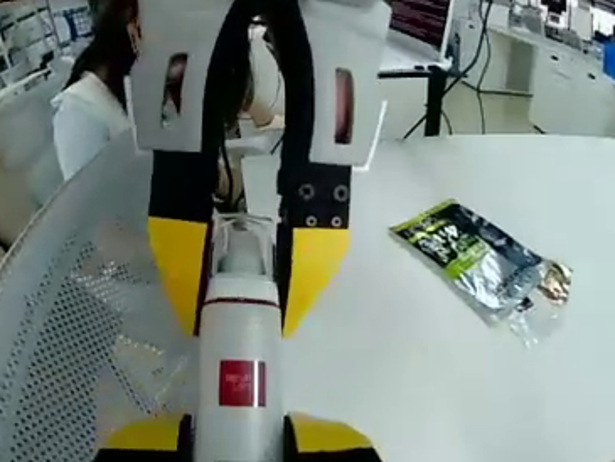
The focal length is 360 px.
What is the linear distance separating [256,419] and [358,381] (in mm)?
173

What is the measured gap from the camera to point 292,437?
0.286 ft

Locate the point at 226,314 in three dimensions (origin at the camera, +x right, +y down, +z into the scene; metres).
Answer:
(-0.026, 0.028, 0.113)

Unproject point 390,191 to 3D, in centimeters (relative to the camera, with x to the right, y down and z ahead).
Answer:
(10.6, -5.1, 44.2)

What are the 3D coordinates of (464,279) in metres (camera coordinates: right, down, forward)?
(0.154, 0.043, 0.319)

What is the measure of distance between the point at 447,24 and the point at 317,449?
0.551 m

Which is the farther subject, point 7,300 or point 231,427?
point 7,300

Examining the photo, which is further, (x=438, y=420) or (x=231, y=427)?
(x=438, y=420)

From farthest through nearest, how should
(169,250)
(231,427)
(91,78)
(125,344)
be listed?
(91,78) > (125,344) > (169,250) > (231,427)

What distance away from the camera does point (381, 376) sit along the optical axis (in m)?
0.248

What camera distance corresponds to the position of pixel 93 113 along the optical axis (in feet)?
1.570

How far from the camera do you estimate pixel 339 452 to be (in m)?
0.078

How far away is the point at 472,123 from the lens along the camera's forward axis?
7.763 ft

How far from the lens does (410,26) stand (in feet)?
1.746

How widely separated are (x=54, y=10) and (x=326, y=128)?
5575mm

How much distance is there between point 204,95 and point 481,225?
36.4 centimetres

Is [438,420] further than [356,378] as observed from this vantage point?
No

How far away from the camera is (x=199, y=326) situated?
0.123 metres

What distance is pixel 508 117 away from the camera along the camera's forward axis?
99.50 inches

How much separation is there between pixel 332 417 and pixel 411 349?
85 mm

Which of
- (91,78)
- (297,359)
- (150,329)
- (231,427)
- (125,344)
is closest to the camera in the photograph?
(231,427)

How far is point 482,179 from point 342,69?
0.430 m

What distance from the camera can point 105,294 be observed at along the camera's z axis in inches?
7.71
